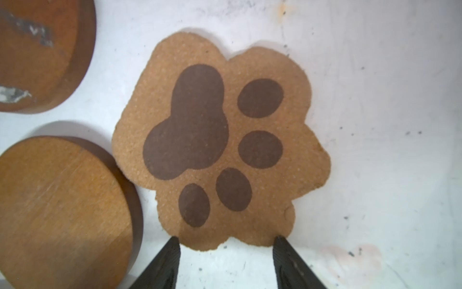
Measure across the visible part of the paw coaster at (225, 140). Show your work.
True size ≈ 11.7 cm
Edge pixels: (131, 98), (313, 189)
Size in pixels = sqrt((313 - 131)^2 + (189 - 98)^2) = 203 px
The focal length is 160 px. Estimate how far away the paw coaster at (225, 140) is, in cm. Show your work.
Depth = focal length * true size / size in pixels = 160 * 11.7 / 203 = 9.2 cm
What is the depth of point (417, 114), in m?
0.09
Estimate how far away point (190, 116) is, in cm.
9.4
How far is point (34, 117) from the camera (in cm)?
11.2
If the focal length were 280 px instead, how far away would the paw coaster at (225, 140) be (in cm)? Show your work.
Depth = focal length * true size / size in pixels = 280 * 11.7 / 203 = 16.1 cm
